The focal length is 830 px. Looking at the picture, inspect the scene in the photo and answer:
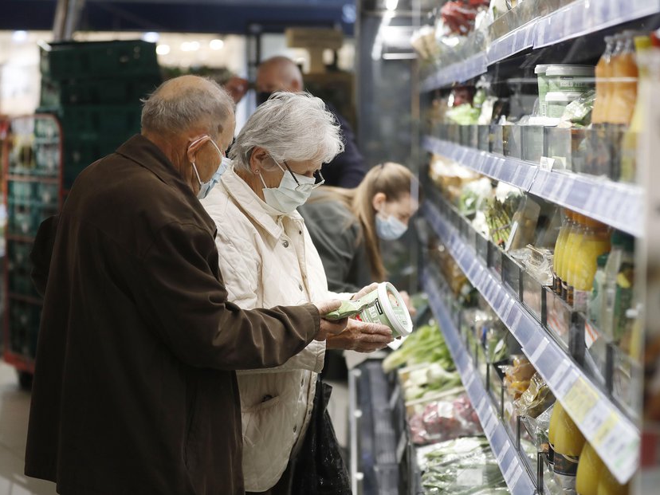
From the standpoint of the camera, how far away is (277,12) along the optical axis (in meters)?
11.8

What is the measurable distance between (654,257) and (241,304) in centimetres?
130

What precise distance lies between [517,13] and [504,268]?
740 millimetres

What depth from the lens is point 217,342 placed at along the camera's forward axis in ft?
6.03

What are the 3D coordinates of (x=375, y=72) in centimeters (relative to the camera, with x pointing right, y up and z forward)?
(32, 125, 592)

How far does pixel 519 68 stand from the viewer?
9.05 ft

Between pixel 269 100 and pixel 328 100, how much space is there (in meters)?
4.44

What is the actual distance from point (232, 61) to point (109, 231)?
1048 centimetres

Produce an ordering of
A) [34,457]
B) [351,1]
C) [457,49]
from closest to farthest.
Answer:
[34,457], [457,49], [351,1]

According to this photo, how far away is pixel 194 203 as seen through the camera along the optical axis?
6.26ft

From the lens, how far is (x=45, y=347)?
6.73 ft

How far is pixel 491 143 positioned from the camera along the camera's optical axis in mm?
2761

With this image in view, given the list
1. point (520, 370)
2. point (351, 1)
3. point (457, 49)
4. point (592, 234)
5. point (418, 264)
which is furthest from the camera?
point (351, 1)

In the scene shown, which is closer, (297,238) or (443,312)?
(297,238)

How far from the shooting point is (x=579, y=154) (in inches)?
63.8

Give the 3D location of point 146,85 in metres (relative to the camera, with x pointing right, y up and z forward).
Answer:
(-1.17, 1.03, 5.27)

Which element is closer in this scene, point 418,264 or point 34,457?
point 34,457

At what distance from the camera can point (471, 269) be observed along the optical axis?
9.75 ft

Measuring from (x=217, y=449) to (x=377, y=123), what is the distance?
13.8 feet

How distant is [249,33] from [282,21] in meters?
0.50

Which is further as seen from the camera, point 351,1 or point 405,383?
point 351,1

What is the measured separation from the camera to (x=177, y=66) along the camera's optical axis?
24.1 ft

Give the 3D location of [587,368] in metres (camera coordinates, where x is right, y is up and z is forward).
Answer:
(0.51, -0.24, 1.63)
